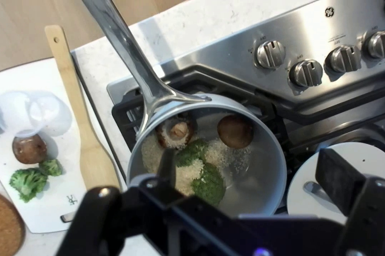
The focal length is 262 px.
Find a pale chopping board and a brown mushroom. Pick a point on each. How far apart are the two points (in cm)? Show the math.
Pale chopping board: pixel (67, 153), depth ≈ 46.5 cm
Brown mushroom: pixel (30, 149), depth ≈ 41.0 cm
Gap across the image ≈ 3.3 cm
Depth gap = 46.5 - 41.0 = 5.5 cm
Straight-line distance = √(gap across the image² + depth gap²) = √(3.3² + 5.5²) = 6.4 cm
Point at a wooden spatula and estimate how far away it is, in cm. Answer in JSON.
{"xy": [73, 103], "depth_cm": 43.4}
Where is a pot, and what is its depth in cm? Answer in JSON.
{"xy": [260, 177], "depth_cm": 40.6}
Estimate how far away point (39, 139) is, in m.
0.423
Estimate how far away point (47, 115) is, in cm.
44.1
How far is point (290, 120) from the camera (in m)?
0.430
